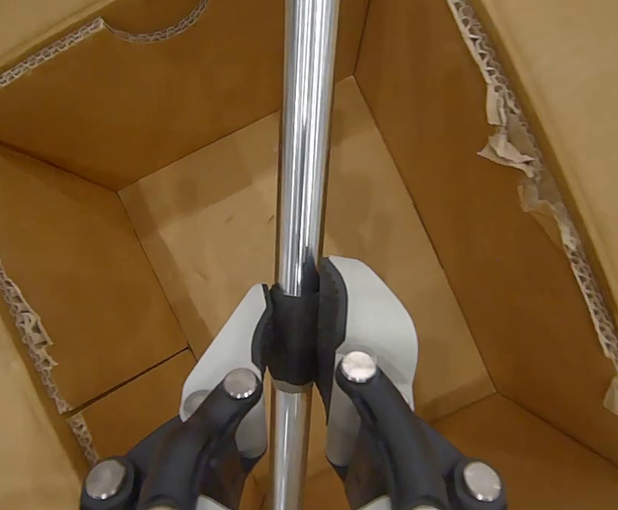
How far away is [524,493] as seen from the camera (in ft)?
0.607

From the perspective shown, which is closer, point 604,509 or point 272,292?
point 272,292

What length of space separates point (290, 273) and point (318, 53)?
0.064 m

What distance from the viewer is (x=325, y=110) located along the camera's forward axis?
109 mm

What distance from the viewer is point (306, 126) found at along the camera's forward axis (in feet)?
0.351

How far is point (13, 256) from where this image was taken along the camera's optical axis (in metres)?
0.162

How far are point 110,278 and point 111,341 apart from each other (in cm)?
4.6

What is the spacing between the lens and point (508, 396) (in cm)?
27.4

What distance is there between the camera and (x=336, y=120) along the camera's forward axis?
11.84 inches

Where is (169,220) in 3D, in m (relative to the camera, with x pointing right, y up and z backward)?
(-0.114, 0.026, -0.300)

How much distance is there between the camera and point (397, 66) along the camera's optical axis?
222 mm

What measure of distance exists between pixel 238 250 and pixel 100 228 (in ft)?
0.327

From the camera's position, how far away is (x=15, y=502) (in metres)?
0.138

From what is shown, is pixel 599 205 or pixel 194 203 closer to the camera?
pixel 599 205

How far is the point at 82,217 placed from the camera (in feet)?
0.767

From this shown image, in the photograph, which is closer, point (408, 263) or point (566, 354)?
point (566, 354)

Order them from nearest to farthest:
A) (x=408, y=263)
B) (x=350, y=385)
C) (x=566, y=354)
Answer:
(x=350, y=385) < (x=566, y=354) < (x=408, y=263)

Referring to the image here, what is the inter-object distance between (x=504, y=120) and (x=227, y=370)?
0.150 metres

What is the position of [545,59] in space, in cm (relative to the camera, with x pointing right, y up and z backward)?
(9.3, 7.6, -13.9)

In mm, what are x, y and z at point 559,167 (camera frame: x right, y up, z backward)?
(100, 35, -143)

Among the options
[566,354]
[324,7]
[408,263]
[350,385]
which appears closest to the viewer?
[350,385]

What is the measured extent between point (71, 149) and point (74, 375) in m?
0.136

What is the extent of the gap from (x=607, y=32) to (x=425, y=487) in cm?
16.8
